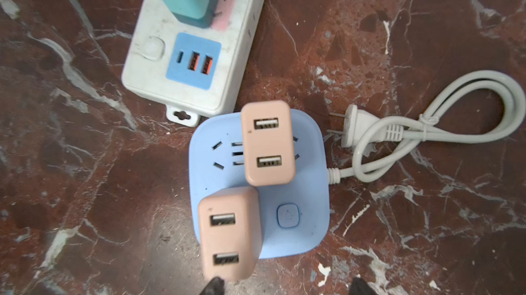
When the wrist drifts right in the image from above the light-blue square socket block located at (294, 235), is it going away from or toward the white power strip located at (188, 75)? away from
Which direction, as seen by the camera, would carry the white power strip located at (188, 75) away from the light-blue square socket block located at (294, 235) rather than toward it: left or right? left
